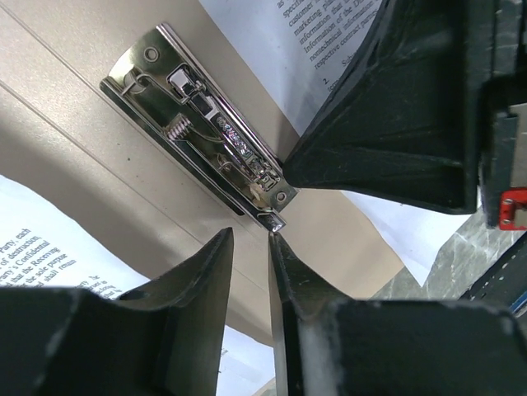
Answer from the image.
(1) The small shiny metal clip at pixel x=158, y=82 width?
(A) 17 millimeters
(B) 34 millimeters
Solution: (B) 34 millimeters
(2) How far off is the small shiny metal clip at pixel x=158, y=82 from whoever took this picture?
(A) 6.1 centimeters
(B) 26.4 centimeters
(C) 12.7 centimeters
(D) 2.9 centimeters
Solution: (C) 12.7 centimeters
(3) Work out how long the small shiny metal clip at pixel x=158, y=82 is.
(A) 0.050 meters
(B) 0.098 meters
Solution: (B) 0.098 meters
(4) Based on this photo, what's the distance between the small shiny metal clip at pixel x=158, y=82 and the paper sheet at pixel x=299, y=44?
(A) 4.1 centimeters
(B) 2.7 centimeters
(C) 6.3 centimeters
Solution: (C) 6.3 centimeters
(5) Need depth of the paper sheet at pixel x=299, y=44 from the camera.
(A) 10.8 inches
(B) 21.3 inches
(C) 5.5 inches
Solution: (C) 5.5 inches
